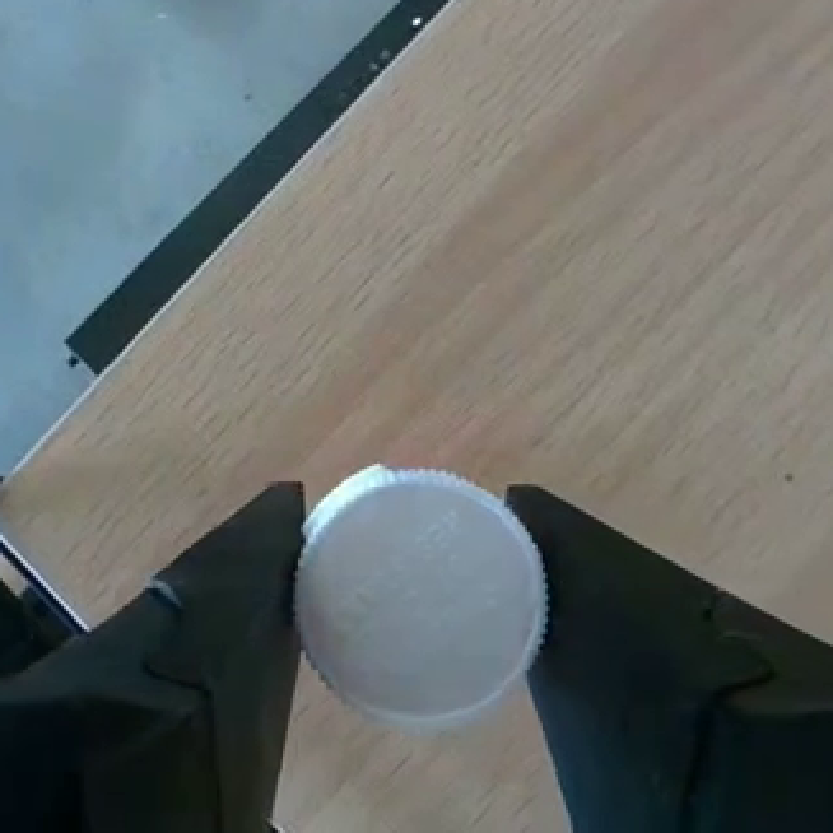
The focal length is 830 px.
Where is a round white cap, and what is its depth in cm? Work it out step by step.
Pixel: (421, 589)
Opposite edges: (409, 726), (431, 473)
Apparent size = √((431 − 409)² + (726 − 473)²) = 254 px
Physical size ≈ 2.6 cm
Distance = focal length × physical size ÷ apparent size = 830 × 2.6 ÷ 254 = 8.5 cm
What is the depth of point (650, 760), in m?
0.067
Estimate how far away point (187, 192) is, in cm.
121.8
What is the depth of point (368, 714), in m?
0.084
